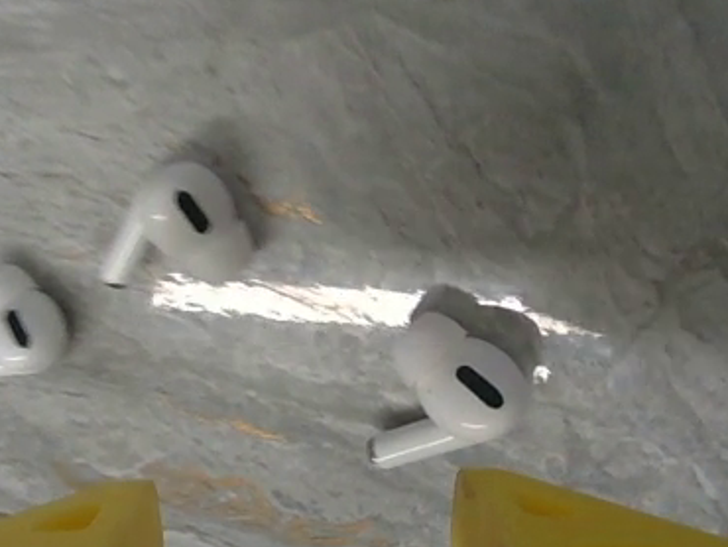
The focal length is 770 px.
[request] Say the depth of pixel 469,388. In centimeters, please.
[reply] 11.6 cm.
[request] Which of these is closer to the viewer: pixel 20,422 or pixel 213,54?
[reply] Pixel 213,54.
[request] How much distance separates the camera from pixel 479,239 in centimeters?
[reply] 12.1 cm.
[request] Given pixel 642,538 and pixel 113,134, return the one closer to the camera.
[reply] Pixel 642,538.
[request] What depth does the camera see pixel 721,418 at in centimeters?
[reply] 12.0 cm.
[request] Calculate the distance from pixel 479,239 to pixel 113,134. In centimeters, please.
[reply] 6.8 cm.
